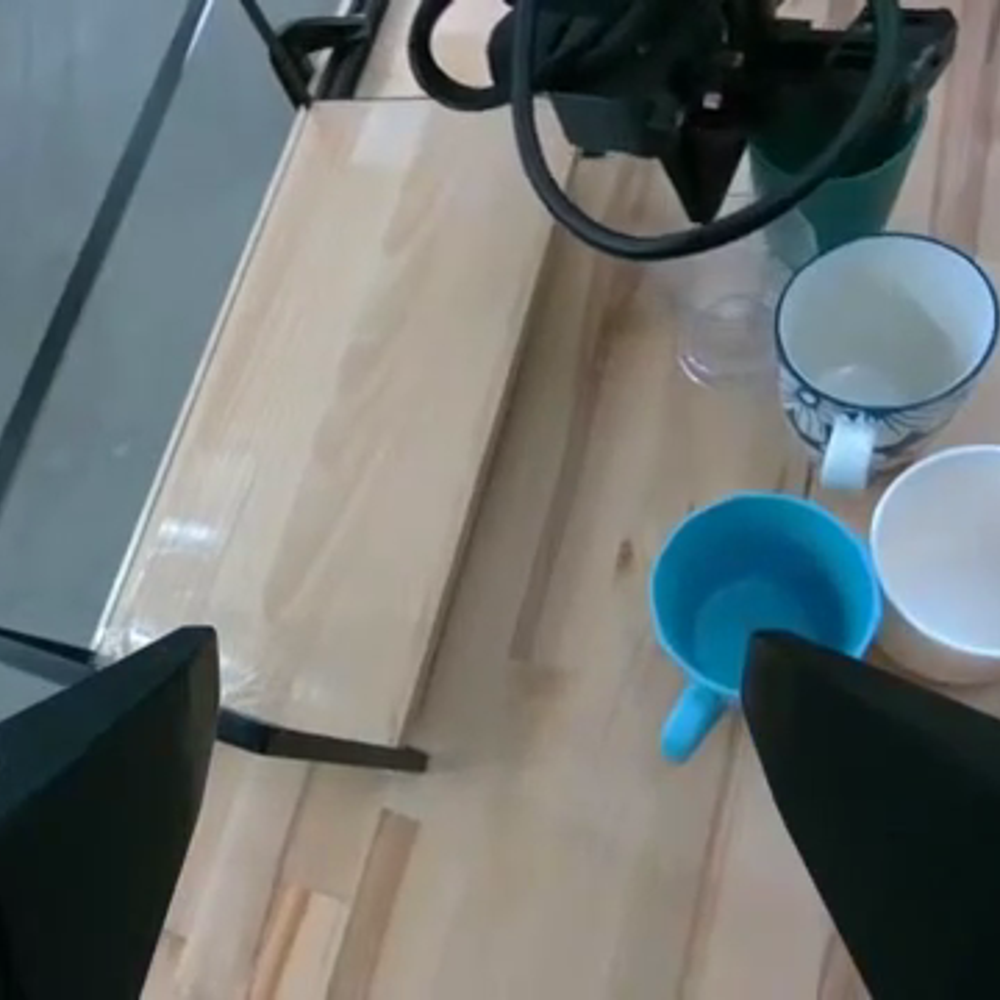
- Select the object closer to the gripper's fingertips: the handle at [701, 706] or the blue cup.
- the handle
- With the blue cup as the goal, is the required motion of the white mug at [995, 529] to the left or to the right in the image?
- left
- in the photo, does the handle have to go down or up to get to the white mug?
- up
